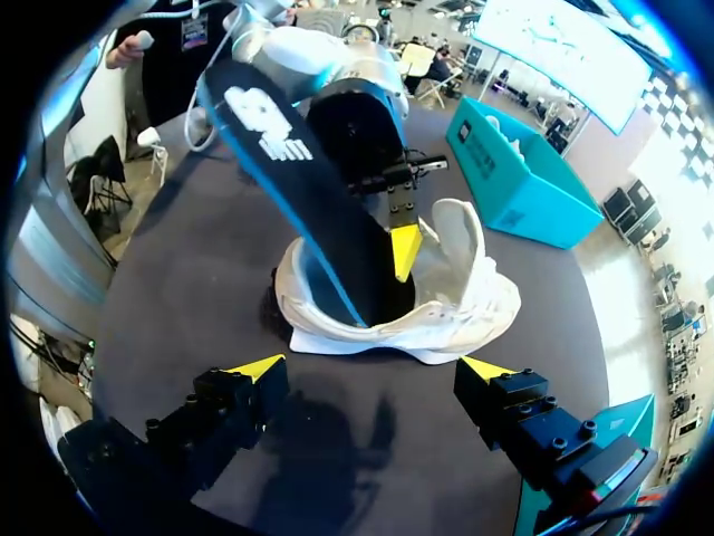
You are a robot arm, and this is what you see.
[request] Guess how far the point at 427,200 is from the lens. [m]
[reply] 0.395 m
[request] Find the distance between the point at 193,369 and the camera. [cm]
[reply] 19.2 cm
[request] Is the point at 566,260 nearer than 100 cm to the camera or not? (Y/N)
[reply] Y
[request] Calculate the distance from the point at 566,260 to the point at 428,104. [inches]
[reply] 132.5 in
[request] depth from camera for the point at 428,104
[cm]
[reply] 270.3 cm
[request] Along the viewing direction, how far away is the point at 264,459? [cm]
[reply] 16.7 cm
